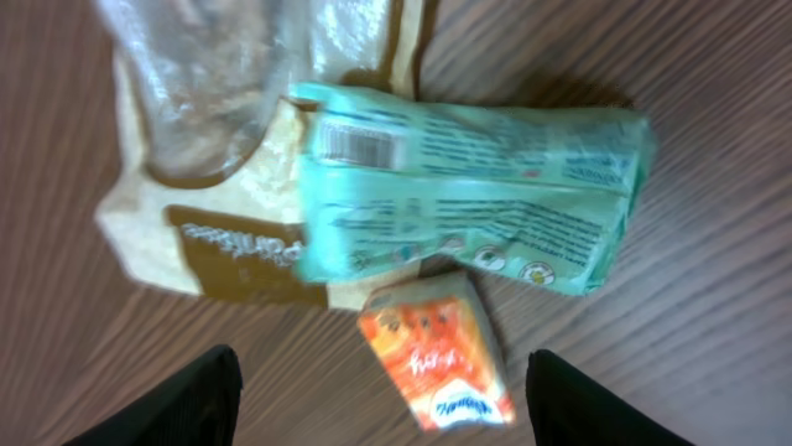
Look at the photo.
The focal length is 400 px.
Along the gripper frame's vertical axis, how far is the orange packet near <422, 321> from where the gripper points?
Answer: down: 1.6 inches
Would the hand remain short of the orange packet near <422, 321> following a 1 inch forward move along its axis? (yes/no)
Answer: yes
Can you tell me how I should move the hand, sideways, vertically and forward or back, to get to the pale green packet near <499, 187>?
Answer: right: 1.4 inches, then up: 1.0 inches, then forward: 2.2 inches
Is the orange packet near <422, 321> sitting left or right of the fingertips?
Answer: right
